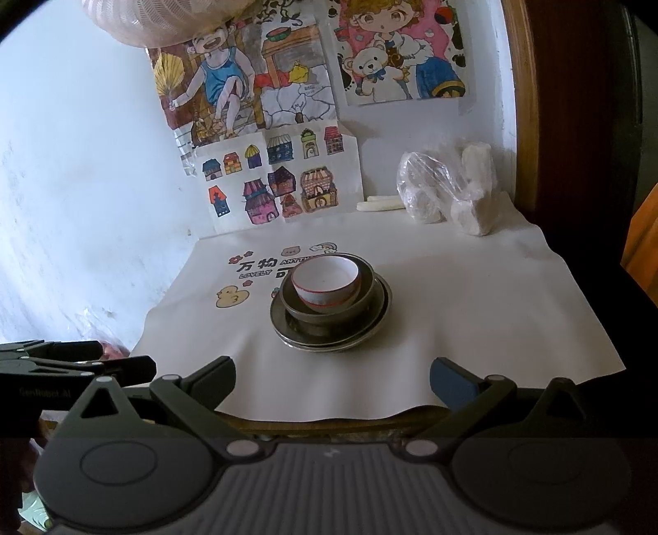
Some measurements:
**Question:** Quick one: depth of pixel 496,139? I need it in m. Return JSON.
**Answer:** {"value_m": 0.562}

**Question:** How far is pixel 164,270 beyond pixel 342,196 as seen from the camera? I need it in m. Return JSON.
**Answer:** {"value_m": 0.146}

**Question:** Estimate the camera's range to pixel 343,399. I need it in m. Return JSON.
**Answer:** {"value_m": 0.328}

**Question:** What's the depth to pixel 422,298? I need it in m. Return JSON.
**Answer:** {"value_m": 0.426}

